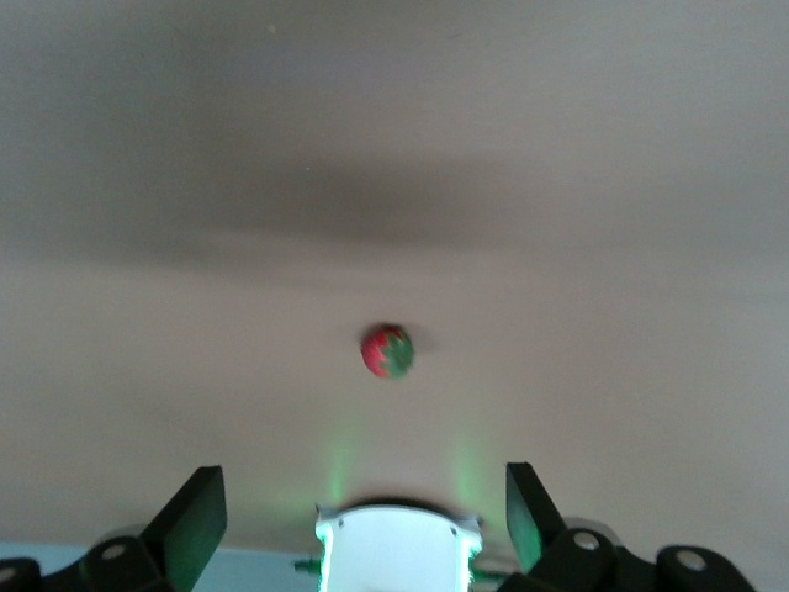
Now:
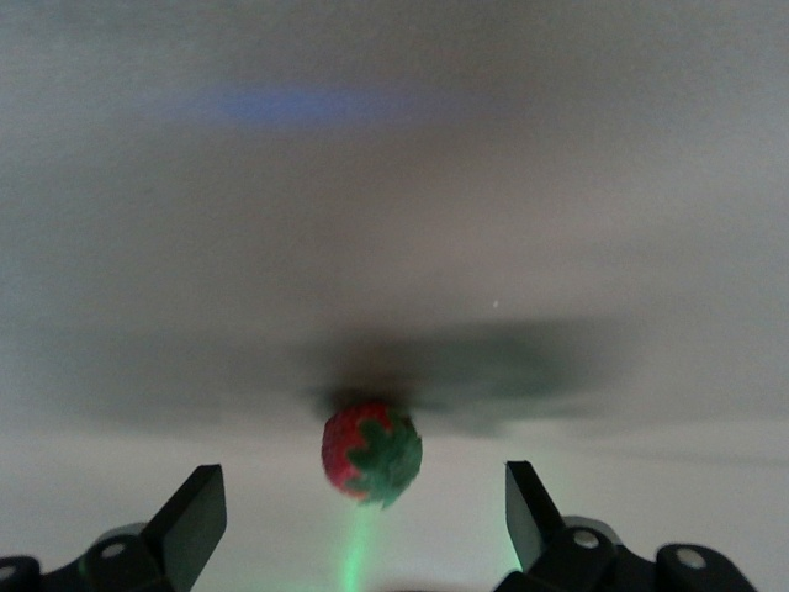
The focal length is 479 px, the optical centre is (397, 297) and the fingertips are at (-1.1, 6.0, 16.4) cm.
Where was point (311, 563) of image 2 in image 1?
[313, 463]
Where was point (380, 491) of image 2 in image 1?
[392, 369]
